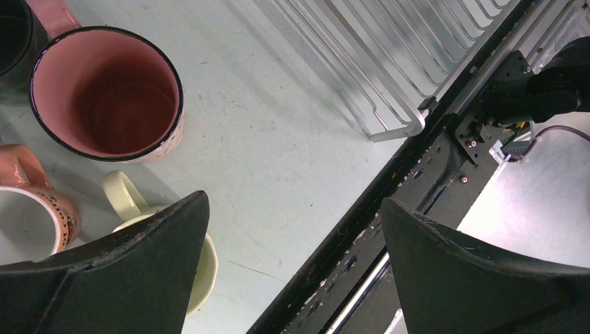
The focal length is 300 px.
<question>If the pale lilac round cup seen at (107, 86) were slid left in the camera's view with the gripper held still, would the two get closer?
A: yes B: no</question>
<answer>B</answer>
<question>If a printer prints this photo starting from its top edge, which of the pale lilac round cup seen at (107, 86) or the pale yellow mug seen at (131, 208) gets printed first?
A: the pale lilac round cup B: the pale yellow mug</question>
<answer>A</answer>
